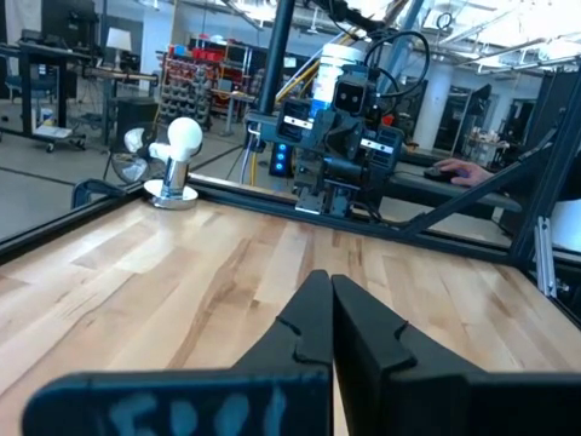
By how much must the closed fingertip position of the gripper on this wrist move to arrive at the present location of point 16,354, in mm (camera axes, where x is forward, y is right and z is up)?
(156, -197, -72)

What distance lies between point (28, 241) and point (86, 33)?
385.0 cm

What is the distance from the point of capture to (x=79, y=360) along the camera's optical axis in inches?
10.55

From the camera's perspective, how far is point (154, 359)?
278 millimetres

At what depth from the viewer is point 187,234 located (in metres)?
0.454

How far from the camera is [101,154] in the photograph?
305.5cm

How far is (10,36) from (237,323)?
13.665 ft

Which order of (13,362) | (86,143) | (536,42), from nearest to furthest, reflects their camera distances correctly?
(13,362) < (536,42) < (86,143)

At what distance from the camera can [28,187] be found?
235.4cm

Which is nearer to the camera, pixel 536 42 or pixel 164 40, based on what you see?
pixel 536 42

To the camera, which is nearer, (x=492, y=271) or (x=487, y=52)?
(x=492, y=271)

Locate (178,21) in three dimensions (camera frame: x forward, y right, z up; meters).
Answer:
(3.459, -0.981, 1.727)

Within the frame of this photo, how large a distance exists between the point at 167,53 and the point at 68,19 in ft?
2.938

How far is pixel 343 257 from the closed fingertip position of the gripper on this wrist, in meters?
0.367

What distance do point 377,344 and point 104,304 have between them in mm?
312

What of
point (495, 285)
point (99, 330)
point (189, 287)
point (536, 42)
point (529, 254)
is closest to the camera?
point (99, 330)

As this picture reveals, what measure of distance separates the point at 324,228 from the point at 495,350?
25.7 cm

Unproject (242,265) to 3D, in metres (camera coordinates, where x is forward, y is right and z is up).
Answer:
(0.416, -0.050, -0.051)

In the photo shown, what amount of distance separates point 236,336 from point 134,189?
0.295 meters

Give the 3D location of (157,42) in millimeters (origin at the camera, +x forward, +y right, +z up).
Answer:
(3520, -1181, 1561)

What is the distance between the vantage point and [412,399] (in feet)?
0.167

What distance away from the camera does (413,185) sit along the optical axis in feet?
2.376

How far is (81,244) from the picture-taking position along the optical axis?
0.397 meters

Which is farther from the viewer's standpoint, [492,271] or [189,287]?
[492,271]

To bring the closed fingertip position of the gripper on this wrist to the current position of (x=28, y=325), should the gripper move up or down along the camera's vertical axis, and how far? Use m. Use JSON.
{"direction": "down", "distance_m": 0.059}

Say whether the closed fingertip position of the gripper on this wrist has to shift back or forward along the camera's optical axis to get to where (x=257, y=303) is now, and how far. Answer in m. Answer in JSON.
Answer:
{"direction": "forward", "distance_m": 0.253}

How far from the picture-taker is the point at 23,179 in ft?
7.949
